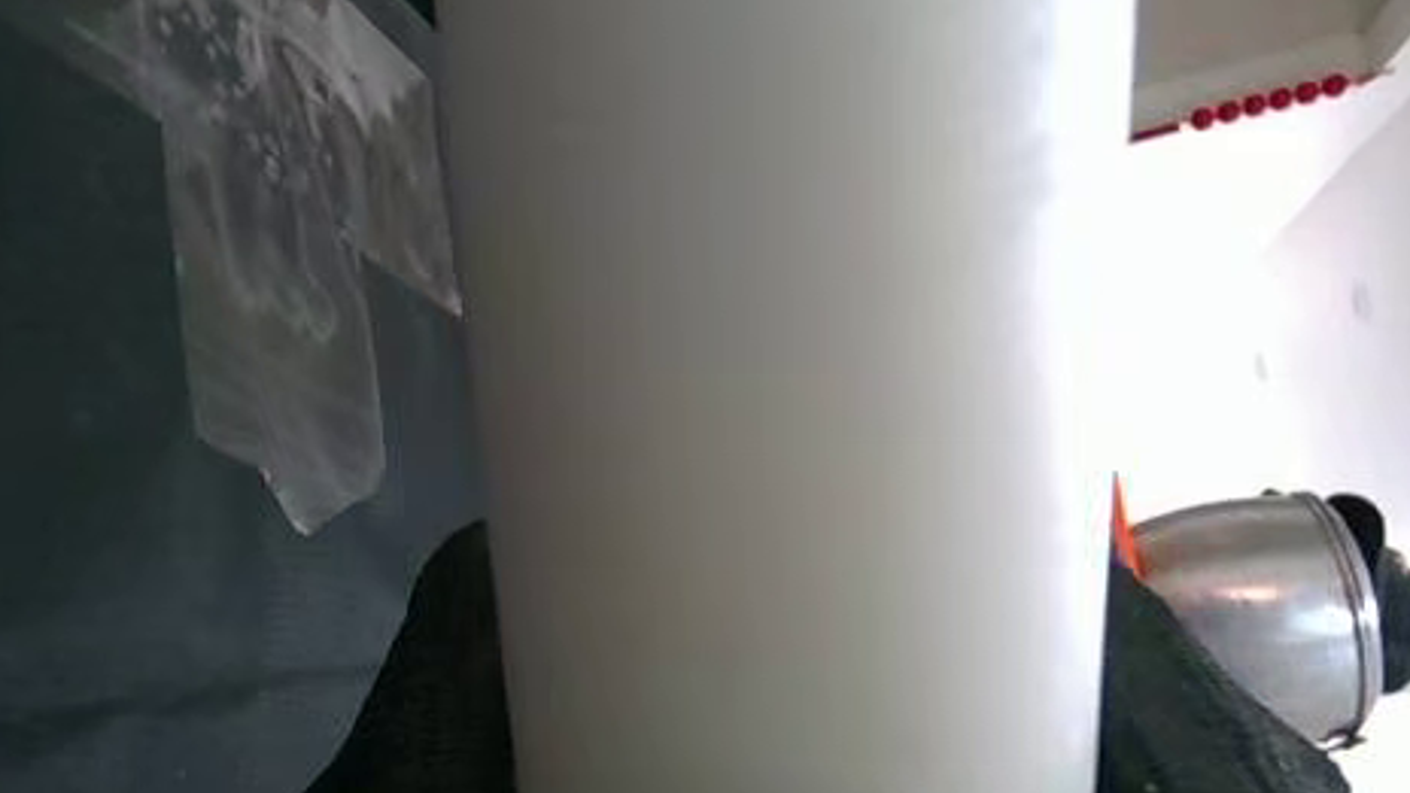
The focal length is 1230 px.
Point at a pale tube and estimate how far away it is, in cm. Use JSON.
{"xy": [779, 86], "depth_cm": 5.1}
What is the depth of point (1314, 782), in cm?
6.2
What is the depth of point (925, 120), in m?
0.052
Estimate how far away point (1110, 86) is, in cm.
5.7
